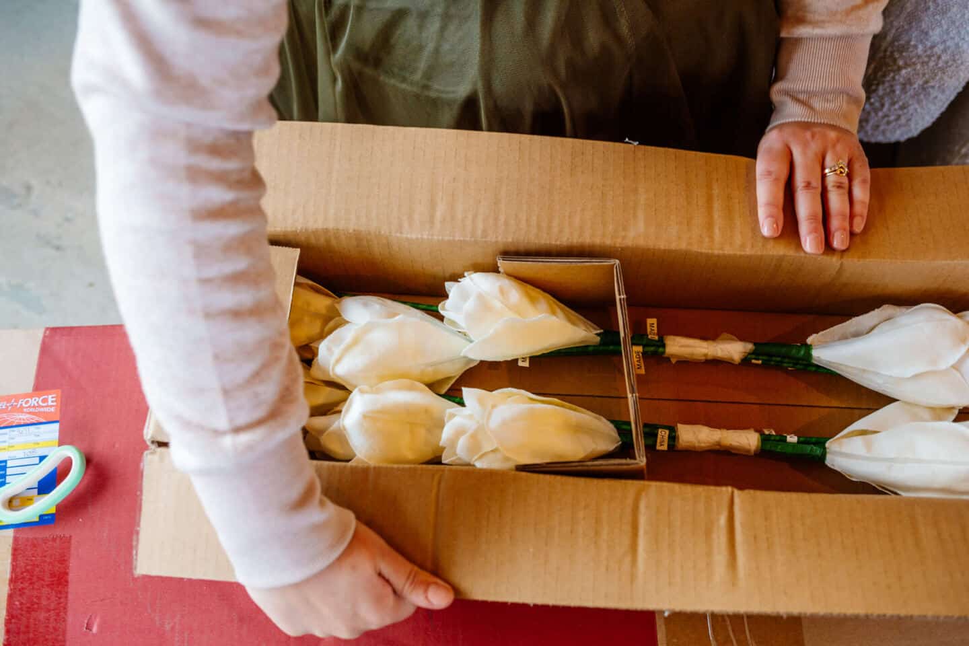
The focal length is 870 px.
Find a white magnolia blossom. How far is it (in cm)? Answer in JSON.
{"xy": [522, 431], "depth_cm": 82.5}
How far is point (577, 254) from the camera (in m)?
0.889
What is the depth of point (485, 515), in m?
0.756
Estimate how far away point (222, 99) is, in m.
0.543
